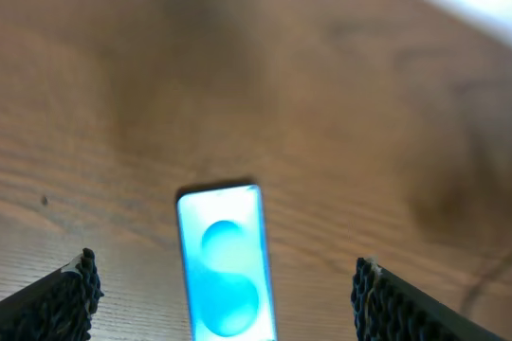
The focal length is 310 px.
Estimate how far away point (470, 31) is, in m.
0.400
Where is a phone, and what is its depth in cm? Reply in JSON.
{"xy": [219, 208], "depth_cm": 26.5}
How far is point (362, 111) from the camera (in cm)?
33.4
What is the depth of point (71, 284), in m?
0.083
